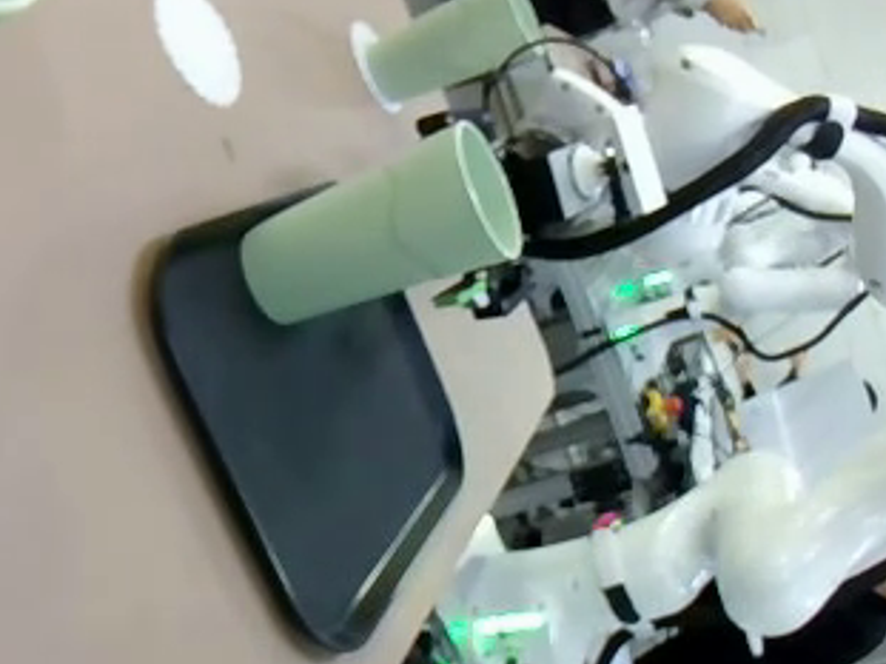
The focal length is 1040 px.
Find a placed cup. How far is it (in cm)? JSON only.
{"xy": [423, 218], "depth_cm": 56.9}
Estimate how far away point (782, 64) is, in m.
4.92
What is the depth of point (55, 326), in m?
0.46
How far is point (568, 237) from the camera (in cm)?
73.9
